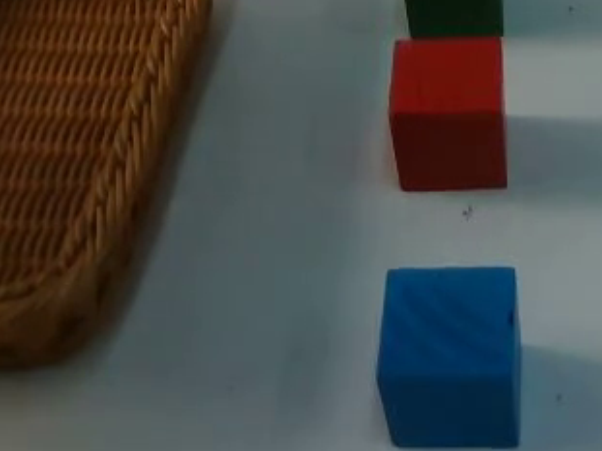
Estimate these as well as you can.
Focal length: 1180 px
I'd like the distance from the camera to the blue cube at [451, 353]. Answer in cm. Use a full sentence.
In camera coordinates, the blue cube at [451, 353] has a depth of 41.9 centimetres.

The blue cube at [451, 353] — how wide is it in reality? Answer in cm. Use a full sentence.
A gripper closing on the blue cube at [451, 353] needs an opening of about 5.0 centimetres.

